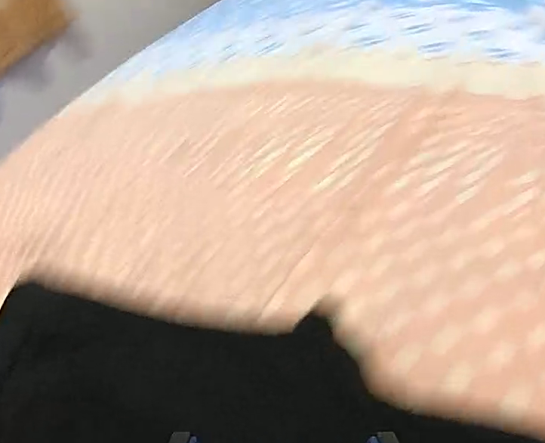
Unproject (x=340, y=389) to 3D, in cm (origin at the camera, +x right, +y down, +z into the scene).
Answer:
(3.0, 7.4, 19.5)

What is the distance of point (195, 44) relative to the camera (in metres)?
0.823

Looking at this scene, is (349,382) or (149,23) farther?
(149,23)

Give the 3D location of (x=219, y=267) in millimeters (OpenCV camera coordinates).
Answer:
(-36, 31, 313)

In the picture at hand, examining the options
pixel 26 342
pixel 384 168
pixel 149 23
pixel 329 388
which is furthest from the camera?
pixel 149 23

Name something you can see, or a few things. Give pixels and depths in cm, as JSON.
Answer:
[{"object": "pants", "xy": [290, 408], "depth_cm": 19.5}]

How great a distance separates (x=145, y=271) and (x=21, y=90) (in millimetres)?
1454

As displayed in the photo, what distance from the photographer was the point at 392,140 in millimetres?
358

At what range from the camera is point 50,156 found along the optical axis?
67.3 centimetres

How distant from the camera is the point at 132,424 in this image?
212mm

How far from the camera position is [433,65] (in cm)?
43.6

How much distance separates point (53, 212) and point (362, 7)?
52.5 cm

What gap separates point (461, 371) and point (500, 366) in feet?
0.058

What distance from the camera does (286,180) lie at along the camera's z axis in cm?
36.7

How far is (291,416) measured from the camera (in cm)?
19.1

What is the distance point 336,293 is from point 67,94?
1637 millimetres

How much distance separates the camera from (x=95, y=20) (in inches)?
63.23

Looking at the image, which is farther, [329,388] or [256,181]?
[256,181]
